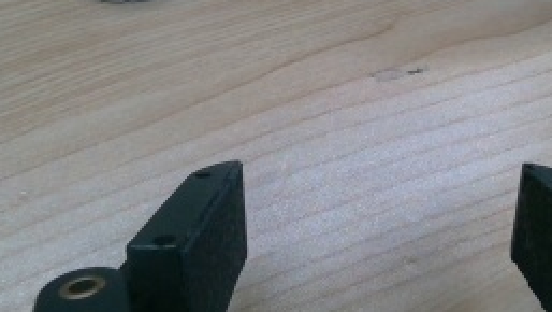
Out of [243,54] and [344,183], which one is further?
[243,54]

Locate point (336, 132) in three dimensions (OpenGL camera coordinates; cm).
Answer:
(1.8, 0.7, -13.6)

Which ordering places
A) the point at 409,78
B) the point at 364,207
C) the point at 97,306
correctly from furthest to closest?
the point at 409,78 → the point at 364,207 → the point at 97,306

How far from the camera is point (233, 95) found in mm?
144

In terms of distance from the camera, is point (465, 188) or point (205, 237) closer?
point (205, 237)

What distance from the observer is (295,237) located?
0.120 metres

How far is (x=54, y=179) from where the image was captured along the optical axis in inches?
5.17

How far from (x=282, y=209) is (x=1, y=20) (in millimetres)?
112

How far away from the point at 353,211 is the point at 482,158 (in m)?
0.043

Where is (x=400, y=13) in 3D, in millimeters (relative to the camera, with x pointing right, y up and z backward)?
(44, 50, -161)

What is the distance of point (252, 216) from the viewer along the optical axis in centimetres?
12.4

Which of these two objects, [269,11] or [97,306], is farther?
[269,11]

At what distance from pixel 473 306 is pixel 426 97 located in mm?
65

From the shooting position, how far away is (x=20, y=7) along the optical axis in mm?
164

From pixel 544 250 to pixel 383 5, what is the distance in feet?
0.358

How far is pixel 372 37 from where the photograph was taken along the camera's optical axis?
0.511 feet

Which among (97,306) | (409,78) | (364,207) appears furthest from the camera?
(409,78)

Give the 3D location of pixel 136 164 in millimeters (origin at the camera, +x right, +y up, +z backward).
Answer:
(-37, -2, -133)

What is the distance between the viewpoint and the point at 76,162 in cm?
13.4

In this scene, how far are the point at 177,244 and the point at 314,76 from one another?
0.090 meters

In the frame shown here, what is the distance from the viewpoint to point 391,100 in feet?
0.466

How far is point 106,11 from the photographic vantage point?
0.163m
